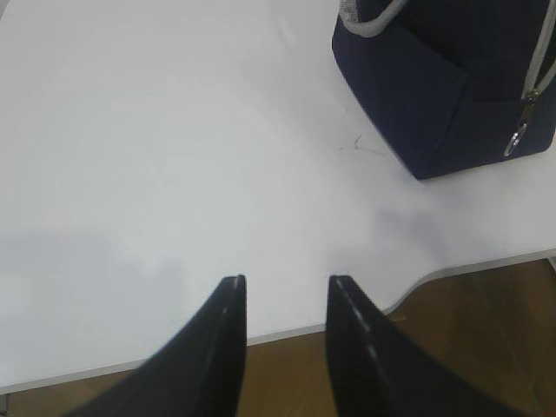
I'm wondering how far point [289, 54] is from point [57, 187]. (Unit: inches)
12.1 in
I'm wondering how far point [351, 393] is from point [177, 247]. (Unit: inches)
12.4 in
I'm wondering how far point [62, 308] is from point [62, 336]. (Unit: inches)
1.0 in
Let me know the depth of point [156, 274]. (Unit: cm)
36.9 cm
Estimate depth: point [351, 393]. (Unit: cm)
8.8 cm
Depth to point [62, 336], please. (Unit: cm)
34.1 cm
